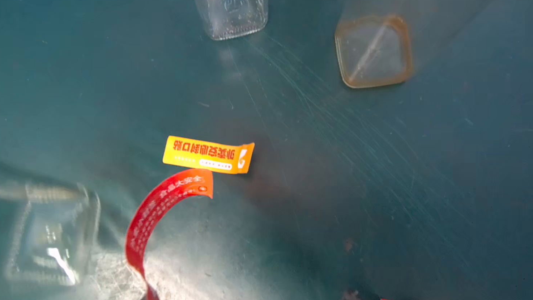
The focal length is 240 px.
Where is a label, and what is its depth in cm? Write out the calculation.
Location: (192, 153)
Endpoints: (207, 169), (209, 142)
Span in pixels = sqrt((209 - 207)^2 + (169 - 142)^2) = 27 px
Actual span ≈ 2.0 cm
Distance from the camera = focal length * actual span / span in pixels = 240 * 2.0 / 27 = 17.8 cm
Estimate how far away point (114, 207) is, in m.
0.193
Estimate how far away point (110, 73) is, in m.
0.213
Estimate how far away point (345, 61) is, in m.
0.184
